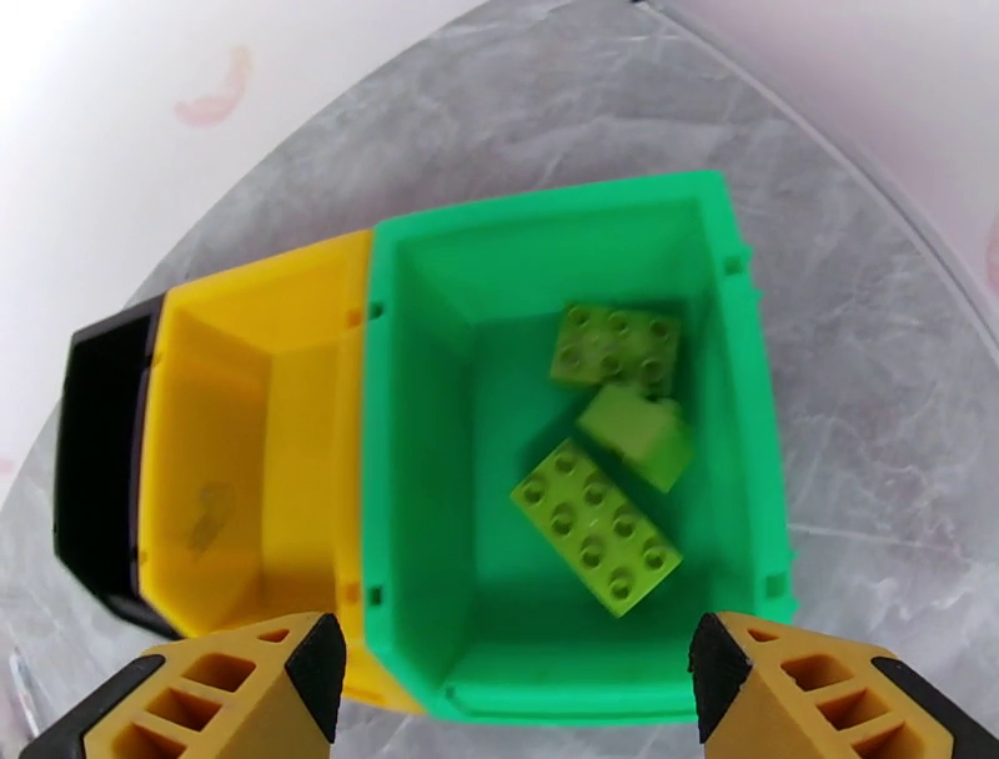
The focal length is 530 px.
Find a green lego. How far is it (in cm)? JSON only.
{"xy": [647, 431], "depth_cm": 17.9}
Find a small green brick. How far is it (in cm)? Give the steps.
Location: (605, 538)
Opposite edges: (564, 556), (626, 498)
Size in the image = √((626 - 564)² + (556 - 498)²) = 85 px
Actual size ≈ 3.1 cm
Distance = focal length × actual size / size in the image = 530 × 3.1 / 85 = 19.3 cm
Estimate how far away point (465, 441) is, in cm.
21.5
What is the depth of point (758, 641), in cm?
7.6
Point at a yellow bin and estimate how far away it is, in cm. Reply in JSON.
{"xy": [251, 436], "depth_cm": 24.8}
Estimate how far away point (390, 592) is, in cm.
14.0
